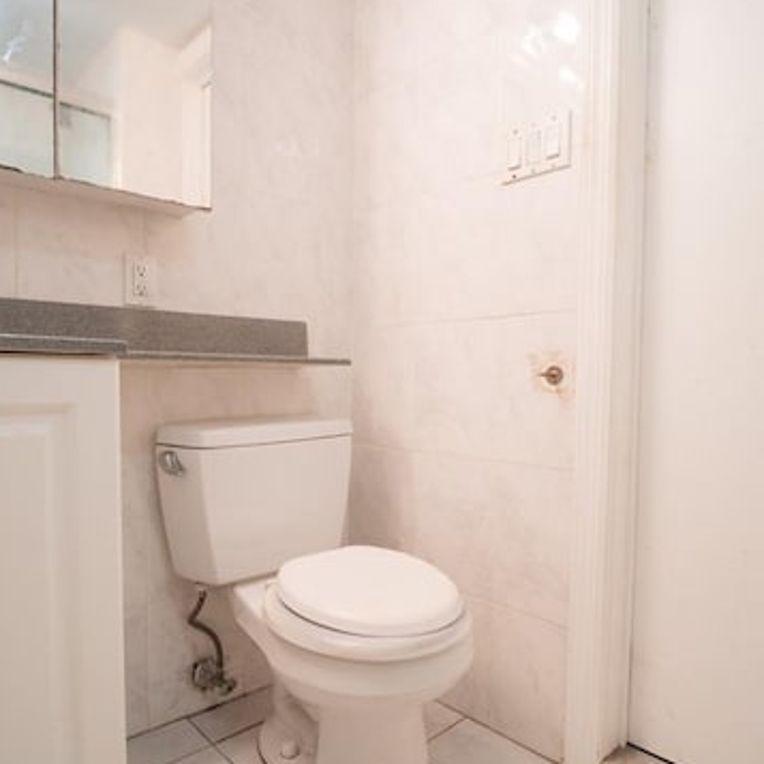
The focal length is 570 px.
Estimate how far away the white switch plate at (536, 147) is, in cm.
119.8
